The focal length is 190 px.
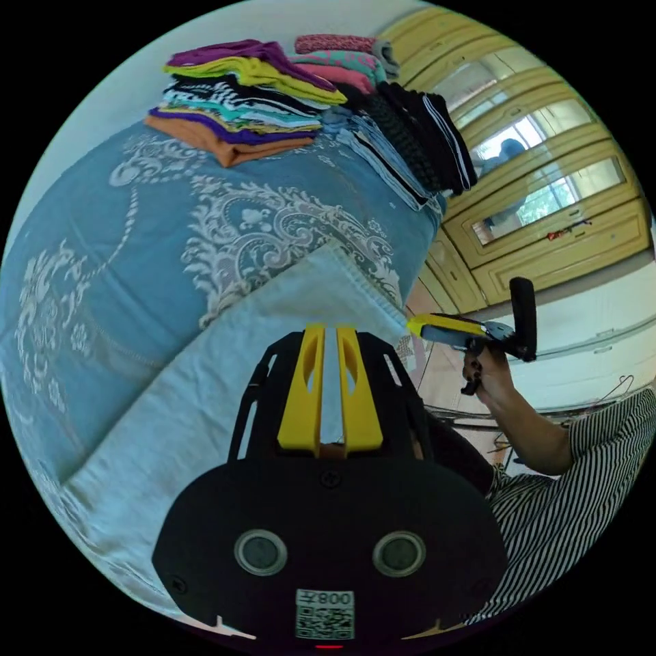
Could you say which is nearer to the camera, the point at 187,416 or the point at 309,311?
the point at 187,416

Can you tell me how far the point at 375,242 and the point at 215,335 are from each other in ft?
1.806

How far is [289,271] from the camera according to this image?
1.366 feet

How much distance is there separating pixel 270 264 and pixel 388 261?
394 mm

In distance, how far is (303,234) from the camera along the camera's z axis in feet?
1.515

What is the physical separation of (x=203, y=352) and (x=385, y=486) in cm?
35.5

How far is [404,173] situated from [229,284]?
92.4cm

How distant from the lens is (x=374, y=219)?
62.6cm

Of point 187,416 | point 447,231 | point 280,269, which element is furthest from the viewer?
point 447,231

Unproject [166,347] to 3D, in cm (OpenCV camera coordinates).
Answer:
(-29.9, 2.3, 27.3)

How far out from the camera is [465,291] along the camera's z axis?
6.417 feet

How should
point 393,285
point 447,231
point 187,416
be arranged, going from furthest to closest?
1. point 447,231
2. point 393,285
3. point 187,416

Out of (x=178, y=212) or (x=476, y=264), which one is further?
(x=476, y=264)

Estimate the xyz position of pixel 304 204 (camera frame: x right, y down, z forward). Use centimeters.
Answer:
(-7.8, -38.1, 48.5)

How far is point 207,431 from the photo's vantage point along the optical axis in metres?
0.274

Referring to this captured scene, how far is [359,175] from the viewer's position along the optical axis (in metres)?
0.661

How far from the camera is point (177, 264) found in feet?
0.992

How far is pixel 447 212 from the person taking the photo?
4.563ft

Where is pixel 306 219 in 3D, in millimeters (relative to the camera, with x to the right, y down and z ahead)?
(-69, -320, 478)

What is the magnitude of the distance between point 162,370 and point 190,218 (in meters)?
0.338

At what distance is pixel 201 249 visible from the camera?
1.090 feet

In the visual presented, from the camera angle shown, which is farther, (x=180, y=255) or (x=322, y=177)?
(x=322, y=177)

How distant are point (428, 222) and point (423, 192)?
208 mm
